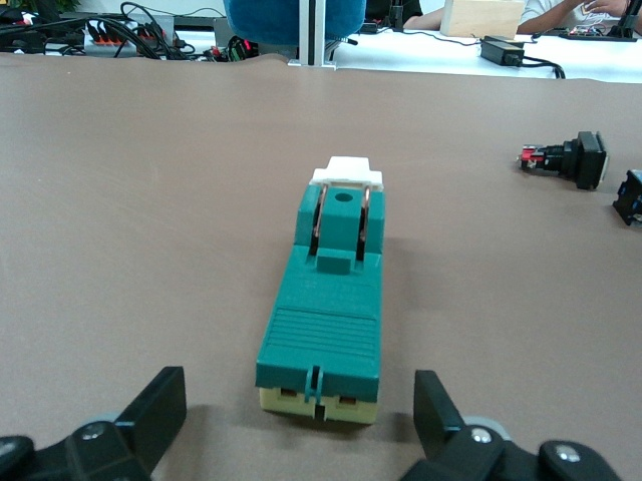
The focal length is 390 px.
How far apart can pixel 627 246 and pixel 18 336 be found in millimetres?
345

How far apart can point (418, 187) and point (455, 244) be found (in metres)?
0.076

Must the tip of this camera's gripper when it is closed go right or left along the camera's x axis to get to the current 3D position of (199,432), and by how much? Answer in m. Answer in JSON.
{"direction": "left", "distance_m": 0.035}

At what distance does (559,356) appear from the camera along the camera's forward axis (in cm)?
17.4

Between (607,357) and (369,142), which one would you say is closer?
(607,357)

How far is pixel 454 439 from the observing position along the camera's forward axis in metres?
0.104

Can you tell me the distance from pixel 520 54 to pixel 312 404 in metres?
0.881

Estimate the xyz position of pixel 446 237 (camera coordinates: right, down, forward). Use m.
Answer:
(0.079, -0.004, 0.249)

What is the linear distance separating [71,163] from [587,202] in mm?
415

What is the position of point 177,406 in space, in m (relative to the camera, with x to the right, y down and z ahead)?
(-0.054, 0.060, 0.143)

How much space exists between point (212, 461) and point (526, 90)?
637mm

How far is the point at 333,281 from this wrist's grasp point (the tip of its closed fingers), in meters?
0.049

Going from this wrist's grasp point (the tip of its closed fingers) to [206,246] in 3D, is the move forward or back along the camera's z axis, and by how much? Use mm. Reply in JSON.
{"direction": "forward", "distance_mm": 70}

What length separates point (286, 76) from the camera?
23.16 inches

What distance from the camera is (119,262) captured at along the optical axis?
0.219 m

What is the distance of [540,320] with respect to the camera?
0.192 meters

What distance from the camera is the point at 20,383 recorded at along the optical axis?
154 millimetres

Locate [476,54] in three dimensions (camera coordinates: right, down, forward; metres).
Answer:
(0.353, -0.440, 0.891)

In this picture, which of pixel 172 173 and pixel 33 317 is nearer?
pixel 33 317

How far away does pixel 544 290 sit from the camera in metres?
0.211

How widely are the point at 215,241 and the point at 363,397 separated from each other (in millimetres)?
144

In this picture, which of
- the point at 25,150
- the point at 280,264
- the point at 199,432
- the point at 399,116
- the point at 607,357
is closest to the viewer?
the point at 199,432

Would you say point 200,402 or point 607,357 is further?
point 607,357

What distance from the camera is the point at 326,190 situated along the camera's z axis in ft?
0.650

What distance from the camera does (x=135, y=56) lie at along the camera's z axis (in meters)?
0.714

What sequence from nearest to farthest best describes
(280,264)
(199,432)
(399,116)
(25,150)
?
(199,432) → (280,264) → (25,150) → (399,116)

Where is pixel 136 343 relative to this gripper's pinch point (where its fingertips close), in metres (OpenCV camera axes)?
(-0.073, -0.018, 0.009)
